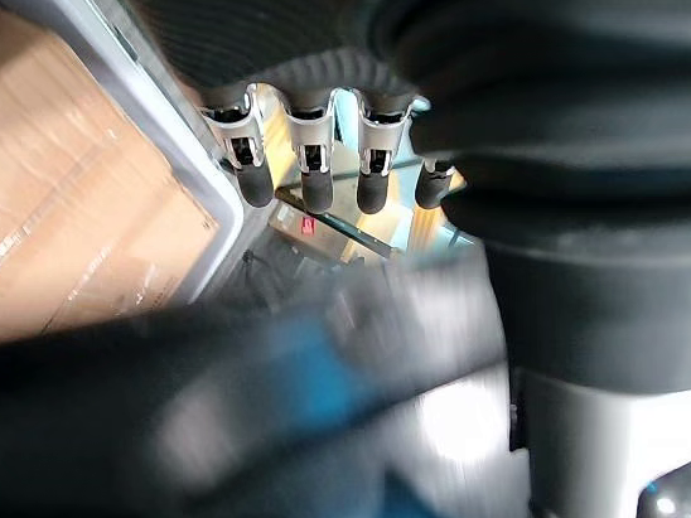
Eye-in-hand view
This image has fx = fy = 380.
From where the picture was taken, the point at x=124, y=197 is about 326 millimetres away.
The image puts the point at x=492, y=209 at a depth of 60 millimetres.
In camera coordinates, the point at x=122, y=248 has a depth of 360 millimetres.
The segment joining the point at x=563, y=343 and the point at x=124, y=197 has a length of 352 millimetres.
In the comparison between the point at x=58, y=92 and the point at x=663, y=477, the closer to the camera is the point at x=663, y=477.
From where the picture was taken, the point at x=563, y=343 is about 60 millimetres away.
